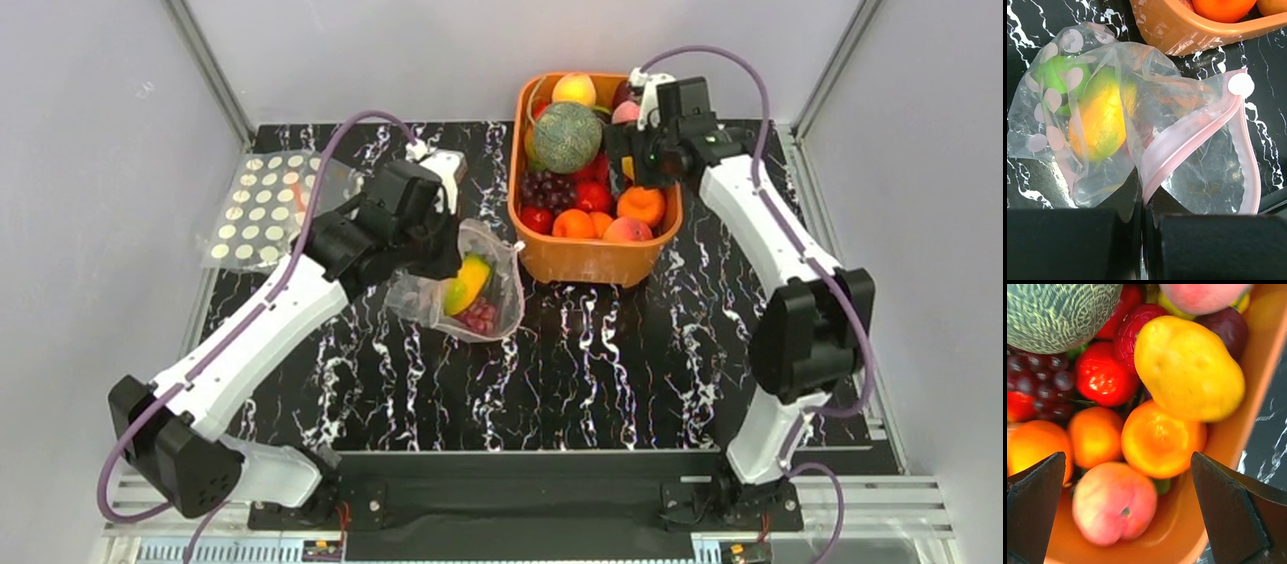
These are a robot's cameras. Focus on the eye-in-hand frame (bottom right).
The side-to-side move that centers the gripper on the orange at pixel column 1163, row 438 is 3.2 centimetres right.
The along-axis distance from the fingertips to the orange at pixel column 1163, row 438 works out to 4.6 centimetres.
